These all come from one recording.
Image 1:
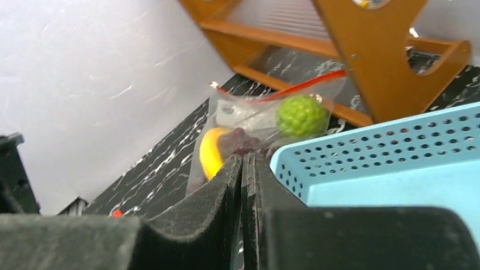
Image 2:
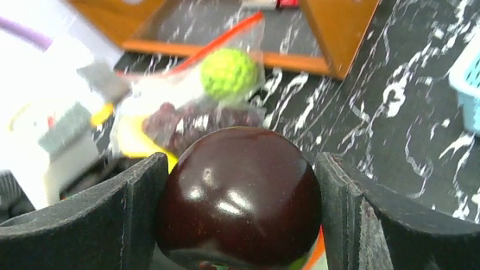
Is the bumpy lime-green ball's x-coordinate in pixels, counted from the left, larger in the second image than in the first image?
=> no
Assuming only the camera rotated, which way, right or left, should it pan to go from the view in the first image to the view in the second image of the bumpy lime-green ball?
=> right
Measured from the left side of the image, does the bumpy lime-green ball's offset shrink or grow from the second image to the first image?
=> grow
